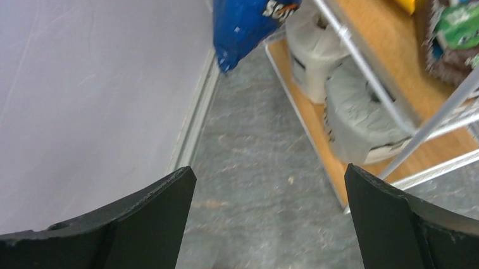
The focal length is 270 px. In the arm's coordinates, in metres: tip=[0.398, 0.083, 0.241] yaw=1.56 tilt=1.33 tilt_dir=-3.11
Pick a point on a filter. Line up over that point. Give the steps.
Filter: at (367, 138)
Spot straight below the gripper: (298, 228)
Error right in the picture ≈ 0.078 m
Error up in the picture ≈ 0.067 m
Picture right, in the arm's axes = (cos(yaw), sin(yaw)) = (cos(1.56), sin(1.56)) = (0.011, 1.000)
Picture up, in the arm's axes = (-sin(yaw), cos(yaw)) = (-1.000, 0.011)
Move = error right × picture right + error up × picture up = 0.078 × (0.011, 1.000) + 0.067 × (-1.000, 0.011) = (-0.066, 0.079) m
Goal = tip + move = (0.398, 0.083) + (-0.066, 0.079) = (0.332, 0.162) m
Length of the move = √((-0.066)² + 0.079²) = 0.103 m
Lined up before the move (within 0.02 m)? 0.103 ≥ 0.02, so no
